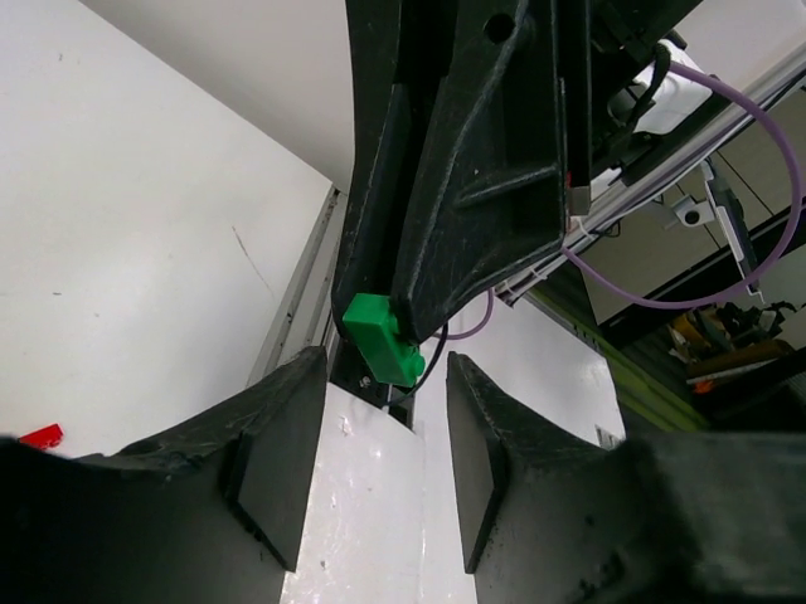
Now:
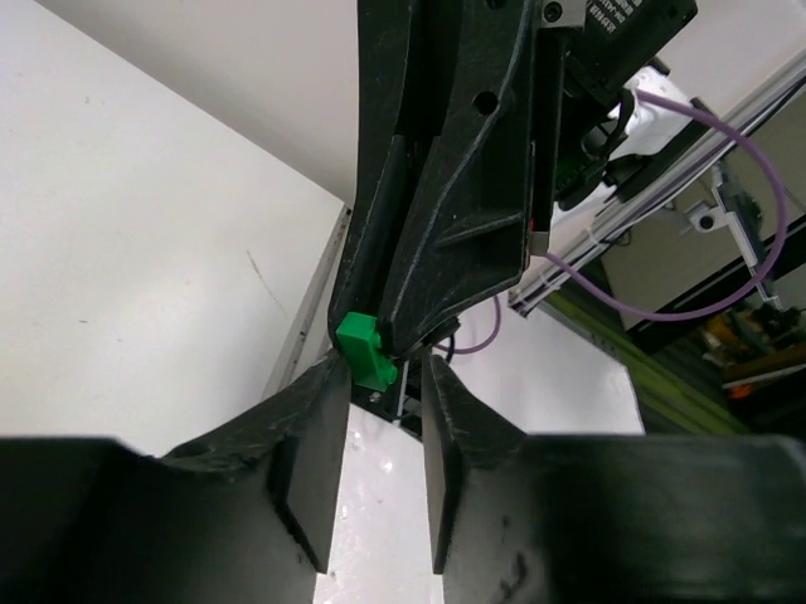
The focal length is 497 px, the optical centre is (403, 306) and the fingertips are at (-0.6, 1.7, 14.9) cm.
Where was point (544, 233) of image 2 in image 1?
[585, 188]
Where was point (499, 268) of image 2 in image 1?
[536, 233]
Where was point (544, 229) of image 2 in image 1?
[584, 183]
